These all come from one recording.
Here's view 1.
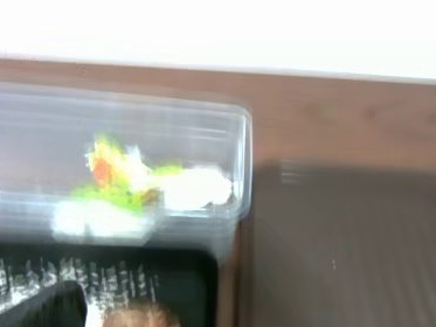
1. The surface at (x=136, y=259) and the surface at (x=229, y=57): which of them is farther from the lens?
Of the surface at (x=136, y=259) and the surface at (x=229, y=57), the one with the larger depth is the surface at (x=229, y=57).
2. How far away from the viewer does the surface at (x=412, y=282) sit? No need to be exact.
The distance from the camera to the surface at (x=412, y=282) comes out to 36 cm.
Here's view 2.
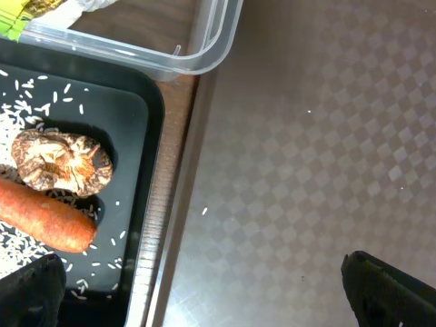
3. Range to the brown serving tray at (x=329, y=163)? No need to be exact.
The brown serving tray at (x=329, y=163) has a depth from the camera of 26 cm.
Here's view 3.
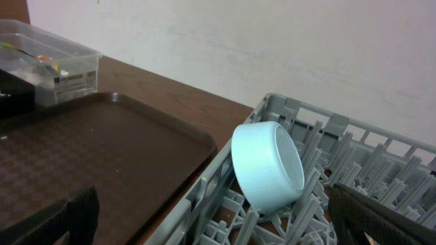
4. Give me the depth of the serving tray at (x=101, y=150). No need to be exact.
The serving tray at (x=101, y=150) sits 36 cm from the camera.
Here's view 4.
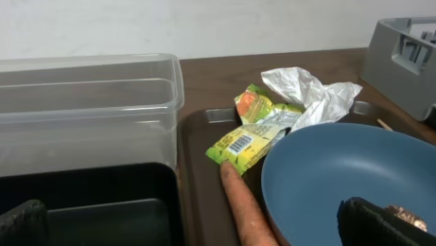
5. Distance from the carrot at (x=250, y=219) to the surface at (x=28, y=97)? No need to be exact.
Straight-line distance, the surface at (x=28, y=97) to the carrot at (x=250, y=219): 31 cm.
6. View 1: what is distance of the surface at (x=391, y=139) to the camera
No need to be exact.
The z-distance from the camera to the surface at (x=391, y=139) is 51 cm.
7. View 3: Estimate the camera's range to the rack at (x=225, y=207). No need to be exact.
From where the picture was taken, the rack at (x=225, y=207) is about 31 cm away.
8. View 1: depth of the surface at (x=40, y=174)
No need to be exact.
The z-distance from the camera to the surface at (x=40, y=174) is 45 cm.
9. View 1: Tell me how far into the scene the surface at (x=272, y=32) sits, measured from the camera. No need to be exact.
In camera coordinates, the surface at (x=272, y=32) has a depth of 57 cm.
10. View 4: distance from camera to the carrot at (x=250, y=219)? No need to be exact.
The carrot at (x=250, y=219) sits 27 cm from the camera.
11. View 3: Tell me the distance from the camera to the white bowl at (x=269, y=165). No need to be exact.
In camera coordinates, the white bowl at (x=269, y=165) has a depth of 25 cm.
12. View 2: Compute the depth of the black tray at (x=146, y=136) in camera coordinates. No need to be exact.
The depth of the black tray at (x=146, y=136) is 22 cm.
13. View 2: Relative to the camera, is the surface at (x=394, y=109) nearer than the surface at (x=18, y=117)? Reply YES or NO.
NO
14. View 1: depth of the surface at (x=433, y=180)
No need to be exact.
Relative to the camera, the surface at (x=433, y=180) sits at a depth of 46 cm.
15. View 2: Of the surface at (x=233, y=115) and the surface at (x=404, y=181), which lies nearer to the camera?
Depth-wise, of the surface at (x=233, y=115) and the surface at (x=404, y=181), the nearer is the surface at (x=233, y=115).
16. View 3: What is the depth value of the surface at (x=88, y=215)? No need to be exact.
The surface at (x=88, y=215) has a depth from the camera of 8 cm.
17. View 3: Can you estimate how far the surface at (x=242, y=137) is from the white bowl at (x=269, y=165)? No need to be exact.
The direct distance between the white bowl at (x=269, y=165) and the surface at (x=242, y=137) works out to 5 cm.
